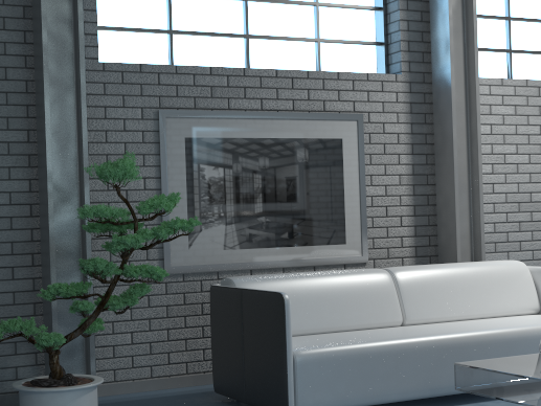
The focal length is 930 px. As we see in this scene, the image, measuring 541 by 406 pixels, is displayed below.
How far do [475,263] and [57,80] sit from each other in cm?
282

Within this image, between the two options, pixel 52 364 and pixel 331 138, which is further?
pixel 331 138

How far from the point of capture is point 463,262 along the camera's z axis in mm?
6492

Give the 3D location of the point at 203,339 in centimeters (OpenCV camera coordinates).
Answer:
(-42, 86, 578)

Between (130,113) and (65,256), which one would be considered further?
(130,113)

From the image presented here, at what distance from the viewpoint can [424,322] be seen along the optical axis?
5577 millimetres

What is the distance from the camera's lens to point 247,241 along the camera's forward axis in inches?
234

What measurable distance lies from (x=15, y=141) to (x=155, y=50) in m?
1.16

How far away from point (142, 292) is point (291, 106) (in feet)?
7.11

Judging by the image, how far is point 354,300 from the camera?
17.6 ft

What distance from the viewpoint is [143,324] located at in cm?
560

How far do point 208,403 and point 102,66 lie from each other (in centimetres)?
209

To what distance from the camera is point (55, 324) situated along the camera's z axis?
5042 millimetres

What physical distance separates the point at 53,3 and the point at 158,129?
0.99 meters

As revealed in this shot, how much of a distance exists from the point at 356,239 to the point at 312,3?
1.65m

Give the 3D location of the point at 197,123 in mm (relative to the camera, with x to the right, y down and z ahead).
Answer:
(-460, -493, 5801)

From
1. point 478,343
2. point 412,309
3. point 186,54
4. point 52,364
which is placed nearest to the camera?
point 52,364

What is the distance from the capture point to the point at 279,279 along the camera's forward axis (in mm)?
5240

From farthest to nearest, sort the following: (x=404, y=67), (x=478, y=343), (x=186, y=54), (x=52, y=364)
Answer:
(x=404, y=67) → (x=186, y=54) → (x=478, y=343) → (x=52, y=364)

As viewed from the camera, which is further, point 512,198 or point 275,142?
point 512,198

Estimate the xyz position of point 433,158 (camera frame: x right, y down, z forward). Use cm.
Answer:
(115, -31, 668)

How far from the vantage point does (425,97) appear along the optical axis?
6657 millimetres

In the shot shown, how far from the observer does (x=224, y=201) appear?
5.87m
